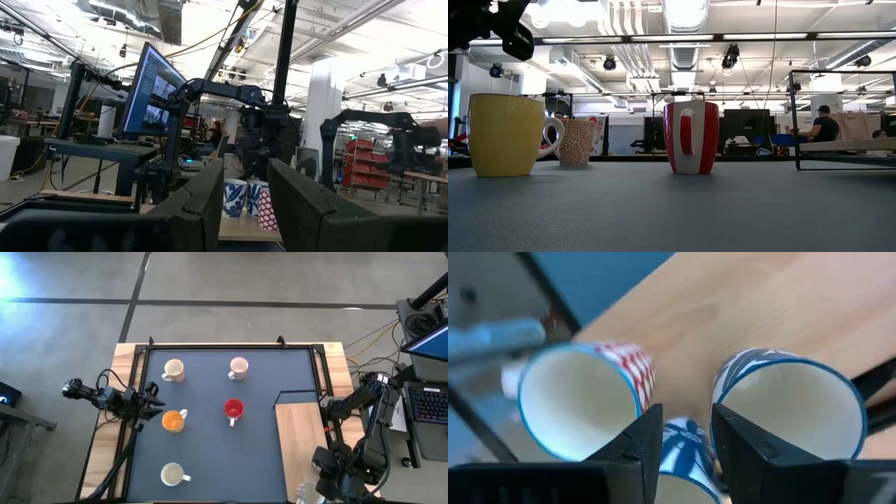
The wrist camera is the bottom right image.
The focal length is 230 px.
Is 8 centimetres more than the distance from the fingertips to the mugs at <777, 402>?

No

